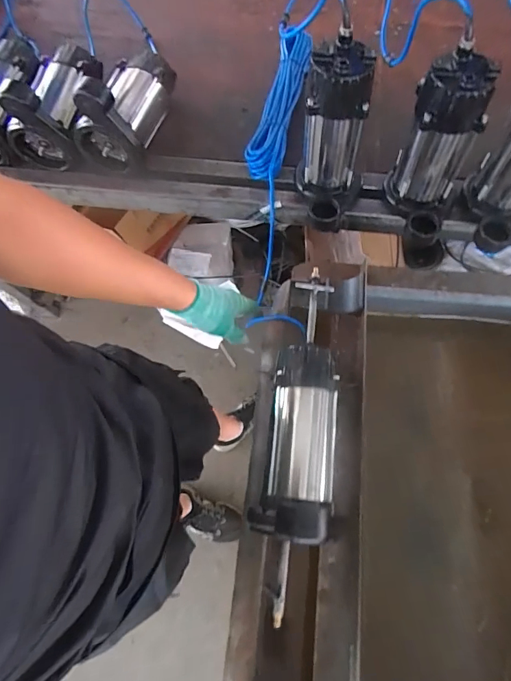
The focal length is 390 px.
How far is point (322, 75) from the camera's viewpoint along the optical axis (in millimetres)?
492

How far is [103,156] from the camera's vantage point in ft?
2.378

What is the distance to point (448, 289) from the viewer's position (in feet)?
2.031

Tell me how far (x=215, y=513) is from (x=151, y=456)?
0.858 metres

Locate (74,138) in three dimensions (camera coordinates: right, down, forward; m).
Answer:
(-0.313, -0.359, 0.698)

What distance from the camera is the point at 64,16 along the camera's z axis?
92.3cm

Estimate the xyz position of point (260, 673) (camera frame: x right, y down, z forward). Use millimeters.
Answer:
(14, 555, 689)

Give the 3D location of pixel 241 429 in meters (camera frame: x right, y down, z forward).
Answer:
(-0.036, 0.267, 1.234)

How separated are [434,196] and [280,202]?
262mm

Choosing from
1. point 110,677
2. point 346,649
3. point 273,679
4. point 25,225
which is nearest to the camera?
point 25,225

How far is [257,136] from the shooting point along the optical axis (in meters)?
0.701

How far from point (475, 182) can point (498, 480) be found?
545mm

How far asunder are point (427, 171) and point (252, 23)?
2.038 ft

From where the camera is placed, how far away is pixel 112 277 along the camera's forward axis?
1.494 ft

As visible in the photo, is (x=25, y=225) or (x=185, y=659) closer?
(x=25, y=225)

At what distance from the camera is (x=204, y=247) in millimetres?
1413

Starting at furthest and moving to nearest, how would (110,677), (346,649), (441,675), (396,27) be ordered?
(110,677), (396,27), (441,675), (346,649)

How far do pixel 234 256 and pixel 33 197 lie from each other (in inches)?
44.18

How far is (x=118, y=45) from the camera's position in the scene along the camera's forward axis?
88.3cm

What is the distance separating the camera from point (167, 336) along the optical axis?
1.478 m

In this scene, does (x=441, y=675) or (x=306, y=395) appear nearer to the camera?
(x=306, y=395)

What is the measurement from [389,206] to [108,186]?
0.515 meters
